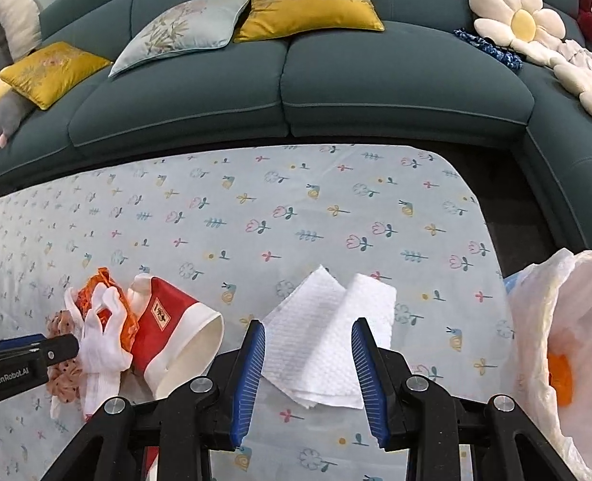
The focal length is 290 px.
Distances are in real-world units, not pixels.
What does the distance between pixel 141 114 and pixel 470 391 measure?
0.889m

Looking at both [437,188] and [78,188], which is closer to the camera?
[437,188]

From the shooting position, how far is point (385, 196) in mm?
299

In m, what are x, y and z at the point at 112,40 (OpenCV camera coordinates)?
(-0.843, -0.925, 0.925)

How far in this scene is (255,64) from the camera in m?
0.659

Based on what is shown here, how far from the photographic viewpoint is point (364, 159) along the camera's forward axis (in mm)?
334

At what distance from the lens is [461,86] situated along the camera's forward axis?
587 mm

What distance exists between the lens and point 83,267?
0.938 ft

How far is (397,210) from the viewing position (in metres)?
0.287

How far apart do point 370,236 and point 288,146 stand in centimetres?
16.5

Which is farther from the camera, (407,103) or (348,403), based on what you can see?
(407,103)

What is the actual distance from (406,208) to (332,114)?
18.99 inches

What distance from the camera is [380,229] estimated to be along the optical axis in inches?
10.87

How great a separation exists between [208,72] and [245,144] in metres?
0.240

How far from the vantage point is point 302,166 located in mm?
335

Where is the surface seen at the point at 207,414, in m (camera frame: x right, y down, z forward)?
(-0.025, 0.048, 0.069)

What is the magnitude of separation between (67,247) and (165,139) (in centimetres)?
53.7

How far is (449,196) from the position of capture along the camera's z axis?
0.293 metres

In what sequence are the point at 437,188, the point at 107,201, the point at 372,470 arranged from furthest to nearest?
1. the point at 107,201
2. the point at 437,188
3. the point at 372,470

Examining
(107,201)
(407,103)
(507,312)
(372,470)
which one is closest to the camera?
(372,470)

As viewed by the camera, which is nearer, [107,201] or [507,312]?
[507,312]

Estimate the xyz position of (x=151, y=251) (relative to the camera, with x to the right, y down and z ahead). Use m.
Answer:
(-0.153, 0.010, 0.288)

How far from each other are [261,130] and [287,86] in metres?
0.151
